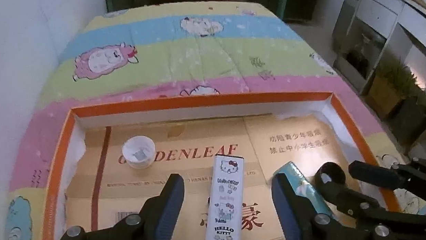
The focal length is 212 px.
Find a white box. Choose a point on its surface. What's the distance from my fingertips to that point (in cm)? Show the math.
Where the fingertips would meet: at (228, 177), depth ≈ 13.1 cm
White box: at (224, 203), depth ≈ 14.9 cm
Forward = object depth − fingertip depth = 14.9 − 13.1 = 1.8 cm
Right of the fingertips ≈ -0.3 cm
Down from the fingertips ≈ 2.5 cm
Straight-line distance = √(forward² + right² + down²) = √(1.8² + (-0.3)² + 2.5²) = 3.1 cm
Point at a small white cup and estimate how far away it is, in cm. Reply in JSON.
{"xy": [138, 151], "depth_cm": 17.3}
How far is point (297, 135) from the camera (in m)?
0.22
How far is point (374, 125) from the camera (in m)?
0.26
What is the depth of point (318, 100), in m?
0.24
